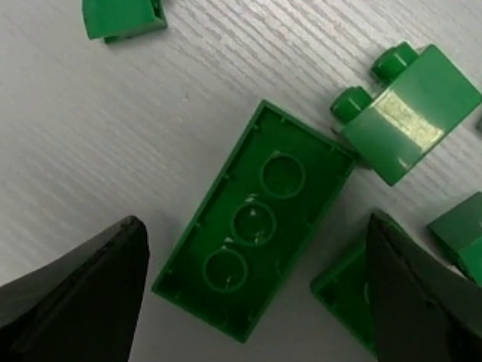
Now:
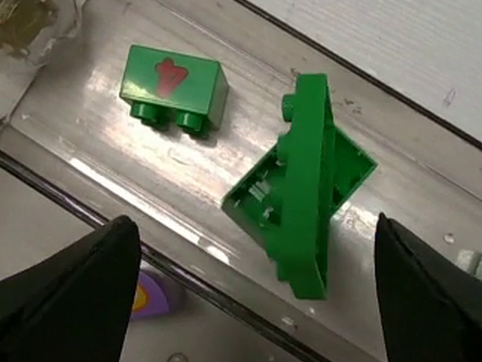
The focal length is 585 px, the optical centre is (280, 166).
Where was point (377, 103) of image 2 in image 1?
out of view
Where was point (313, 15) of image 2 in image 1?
out of view
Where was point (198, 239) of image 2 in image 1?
out of view
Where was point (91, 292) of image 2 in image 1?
on the gripper
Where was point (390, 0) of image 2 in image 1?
out of view
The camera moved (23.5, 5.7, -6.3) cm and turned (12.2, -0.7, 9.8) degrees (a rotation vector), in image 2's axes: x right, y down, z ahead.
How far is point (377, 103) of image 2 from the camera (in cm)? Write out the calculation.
In image 1: out of view, so can't triangulate
Estimated depth ≈ 18.9 cm
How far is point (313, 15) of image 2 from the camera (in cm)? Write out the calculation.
In image 1: out of view, so can't triangulate
Estimated depth ≈ 23.5 cm
